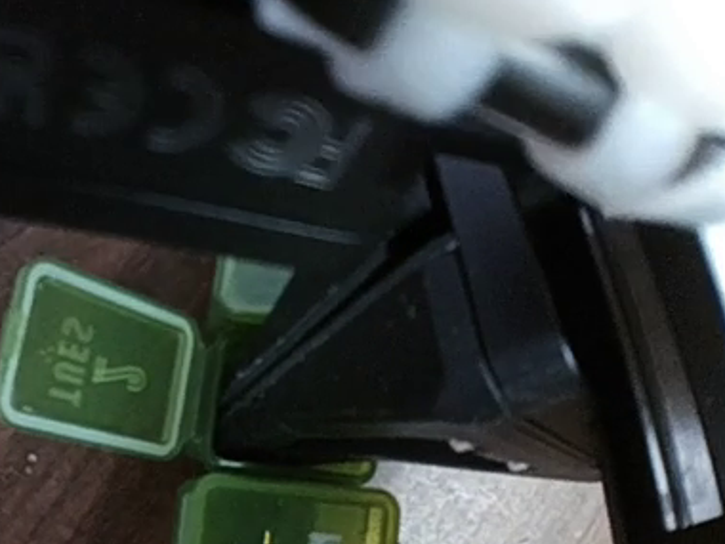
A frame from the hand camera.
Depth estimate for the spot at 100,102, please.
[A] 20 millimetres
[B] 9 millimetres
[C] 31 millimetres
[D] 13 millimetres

C

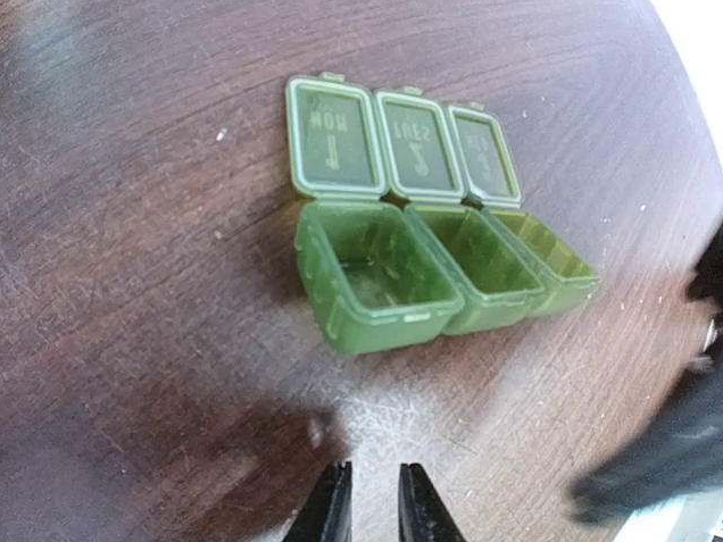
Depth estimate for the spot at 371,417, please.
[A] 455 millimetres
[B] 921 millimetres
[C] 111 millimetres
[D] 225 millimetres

C

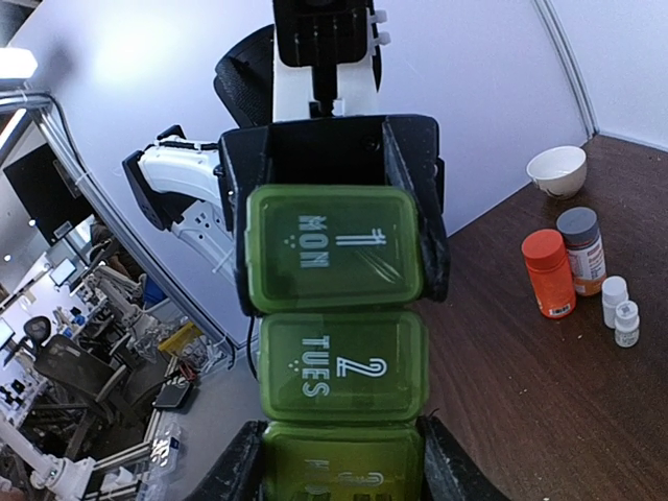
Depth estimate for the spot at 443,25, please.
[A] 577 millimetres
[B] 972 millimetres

A

